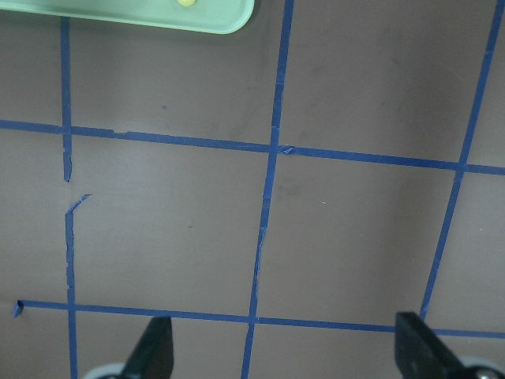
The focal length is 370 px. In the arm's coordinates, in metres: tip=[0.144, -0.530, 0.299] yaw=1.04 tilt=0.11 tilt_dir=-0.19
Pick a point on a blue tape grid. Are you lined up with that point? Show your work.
Blue tape grid: at (460, 167)
Spot straight below the gripper: (256, 188)
Gap right in the image ≈ 0.255 m
Gap up in the image ≈ 0.018 m
Image right, in the arm's axes = (cos(yaw), sin(yaw)) = (cos(1.04), sin(1.04)) = (0.506, 0.862)
Image up, in the arm's axes = (-sin(yaw), cos(yaw)) = (-0.862, 0.506)
Move = gap right × image right + gap up × image up = 0.255 × (0.506, 0.862) + 0.018 × (-0.862, 0.506) = (0.114, 0.229) m
New position = tip + move = (0.144, -0.530) + (0.114, 0.229) = (0.258, -0.301) m
Distance to move = √(0.114² + 0.229²) = 0.256 m
Lined up (within 0.02 m)? 0.256 ≥ 0.02, so no
